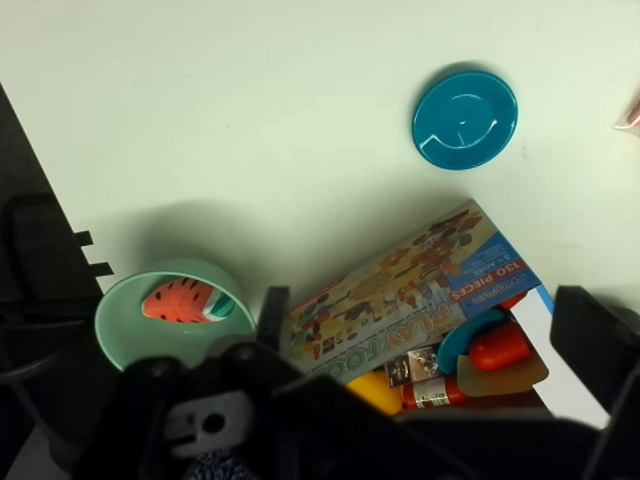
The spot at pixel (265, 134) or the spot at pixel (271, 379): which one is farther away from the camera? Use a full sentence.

Depth comparison of the spot at pixel (265, 134) and the spot at pixel (271, 379): the farther is the spot at pixel (265, 134).

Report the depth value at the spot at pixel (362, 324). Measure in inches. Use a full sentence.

Seen from the camera, the spot at pixel (362, 324) lies at a depth of 18.3 inches.

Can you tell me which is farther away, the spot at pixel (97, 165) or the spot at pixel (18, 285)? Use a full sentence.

Measured from the camera, the farther of the spot at pixel (97, 165) and the spot at pixel (18, 285) is the spot at pixel (18, 285).

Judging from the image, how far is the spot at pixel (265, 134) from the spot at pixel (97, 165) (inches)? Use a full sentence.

The estimated distance from the spot at pixel (97, 165) to the spot at pixel (265, 134) is 7.0 inches.

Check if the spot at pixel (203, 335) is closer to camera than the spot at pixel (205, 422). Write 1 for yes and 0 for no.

0

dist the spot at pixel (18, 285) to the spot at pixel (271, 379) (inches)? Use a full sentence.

A string stretched from the spot at pixel (18, 285) to the spot at pixel (271, 379) would measure 66.5 inches.

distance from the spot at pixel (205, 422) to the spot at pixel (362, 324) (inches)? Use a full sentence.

In the real scene, the spot at pixel (205, 422) and the spot at pixel (362, 324) are separated by 14.2 inches, point to point.

